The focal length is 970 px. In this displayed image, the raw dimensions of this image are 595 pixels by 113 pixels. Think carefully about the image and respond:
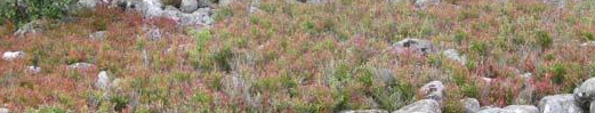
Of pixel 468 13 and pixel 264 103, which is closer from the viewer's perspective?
pixel 264 103

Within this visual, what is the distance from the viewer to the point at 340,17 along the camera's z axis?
1078 cm

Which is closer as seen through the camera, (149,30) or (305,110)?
(305,110)

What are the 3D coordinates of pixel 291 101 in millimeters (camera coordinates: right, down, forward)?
(-44, 341, 7445)

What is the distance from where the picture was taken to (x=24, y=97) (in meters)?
7.31

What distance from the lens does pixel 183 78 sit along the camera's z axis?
27.0 feet

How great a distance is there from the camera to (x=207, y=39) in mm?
9581

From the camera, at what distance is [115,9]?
1102cm

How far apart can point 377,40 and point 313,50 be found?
891 millimetres

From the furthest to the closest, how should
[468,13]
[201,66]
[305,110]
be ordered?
1. [468,13]
2. [201,66]
3. [305,110]

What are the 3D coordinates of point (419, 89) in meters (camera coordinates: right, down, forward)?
(1.00, 0.27, 7.95)

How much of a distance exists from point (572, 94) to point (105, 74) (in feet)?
12.8

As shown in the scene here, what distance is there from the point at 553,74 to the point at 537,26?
1.78 m

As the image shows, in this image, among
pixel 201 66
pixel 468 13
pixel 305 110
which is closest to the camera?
pixel 305 110

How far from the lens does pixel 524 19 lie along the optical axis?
1041 cm

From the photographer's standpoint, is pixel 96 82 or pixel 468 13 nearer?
pixel 96 82

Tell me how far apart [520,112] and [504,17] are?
359 cm

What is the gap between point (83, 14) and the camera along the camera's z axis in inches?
424

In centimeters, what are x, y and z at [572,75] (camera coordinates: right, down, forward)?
(233, 16, 827)

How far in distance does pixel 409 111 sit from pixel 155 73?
7.35ft

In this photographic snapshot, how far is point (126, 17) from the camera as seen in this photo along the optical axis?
35.0 feet

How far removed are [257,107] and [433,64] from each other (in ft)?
6.86

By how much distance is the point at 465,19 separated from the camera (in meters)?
10.9
